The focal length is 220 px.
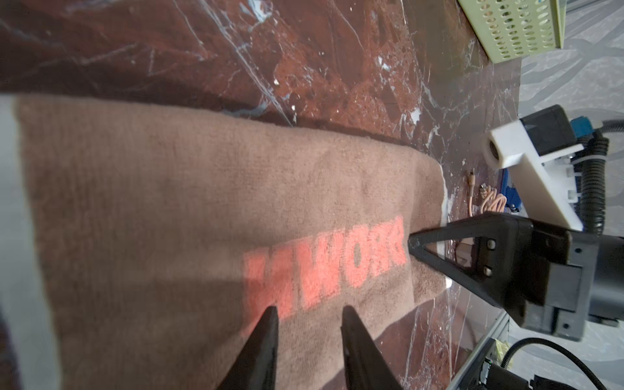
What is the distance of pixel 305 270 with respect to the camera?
0.123m

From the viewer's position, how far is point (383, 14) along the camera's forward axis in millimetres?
179

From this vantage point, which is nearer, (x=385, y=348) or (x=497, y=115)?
(x=385, y=348)

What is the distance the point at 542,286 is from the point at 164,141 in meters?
0.238

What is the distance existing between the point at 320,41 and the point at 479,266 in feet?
0.698

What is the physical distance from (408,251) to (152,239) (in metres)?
0.194

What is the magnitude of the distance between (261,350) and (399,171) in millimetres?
166

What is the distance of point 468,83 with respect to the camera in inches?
12.53

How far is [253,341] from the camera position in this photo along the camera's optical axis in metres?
0.073

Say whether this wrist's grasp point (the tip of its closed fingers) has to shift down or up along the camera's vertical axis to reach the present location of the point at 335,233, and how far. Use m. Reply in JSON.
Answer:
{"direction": "up", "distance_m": 0.028}

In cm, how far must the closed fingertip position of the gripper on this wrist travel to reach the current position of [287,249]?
3.4

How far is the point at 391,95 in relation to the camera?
0.192 metres

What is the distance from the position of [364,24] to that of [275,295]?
18.6 cm

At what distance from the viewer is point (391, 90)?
19.2cm

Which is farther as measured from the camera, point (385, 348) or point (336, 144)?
point (385, 348)

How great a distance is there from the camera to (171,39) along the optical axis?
89 millimetres

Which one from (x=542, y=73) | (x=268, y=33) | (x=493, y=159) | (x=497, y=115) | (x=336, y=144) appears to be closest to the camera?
(x=268, y=33)

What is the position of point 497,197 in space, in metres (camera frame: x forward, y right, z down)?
(0.371, 0.318, 0.006)

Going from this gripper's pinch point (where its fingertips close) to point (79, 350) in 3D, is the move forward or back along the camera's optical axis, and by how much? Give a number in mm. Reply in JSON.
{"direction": "back", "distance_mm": 24}

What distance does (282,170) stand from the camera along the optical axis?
0.115 m

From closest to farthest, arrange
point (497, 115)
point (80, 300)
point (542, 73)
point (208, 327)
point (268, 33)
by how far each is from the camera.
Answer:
point (80, 300) < point (208, 327) < point (268, 33) < point (497, 115) < point (542, 73)

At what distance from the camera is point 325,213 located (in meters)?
0.132

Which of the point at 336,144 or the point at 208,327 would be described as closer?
the point at 208,327

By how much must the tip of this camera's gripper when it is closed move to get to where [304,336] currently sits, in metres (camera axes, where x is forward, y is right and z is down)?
(0.029, -0.003, 0.024)

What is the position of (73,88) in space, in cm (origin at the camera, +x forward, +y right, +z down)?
(7.3, -7.9, -3.3)

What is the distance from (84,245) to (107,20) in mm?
73

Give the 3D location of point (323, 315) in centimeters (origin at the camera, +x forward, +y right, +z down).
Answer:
(13.3, 0.8, 6.9)
